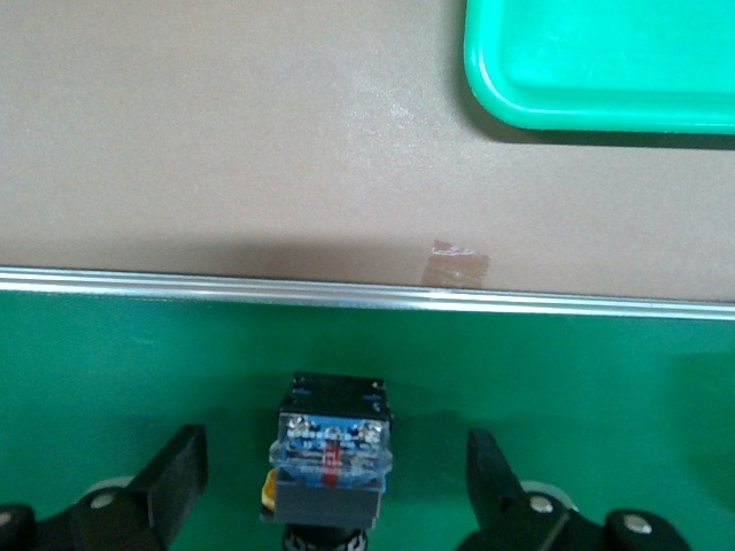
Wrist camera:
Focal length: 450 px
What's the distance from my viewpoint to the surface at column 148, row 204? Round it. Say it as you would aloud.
twenty-two centimetres

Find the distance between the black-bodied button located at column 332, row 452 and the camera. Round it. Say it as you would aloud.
thirteen centimetres

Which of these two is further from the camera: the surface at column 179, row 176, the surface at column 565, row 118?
the surface at column 179, row 176

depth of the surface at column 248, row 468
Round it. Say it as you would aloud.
sixteen centimetres

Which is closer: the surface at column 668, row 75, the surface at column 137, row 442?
the surface at column 137, row 442

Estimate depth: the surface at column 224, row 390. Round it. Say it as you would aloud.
sixteen centimetres

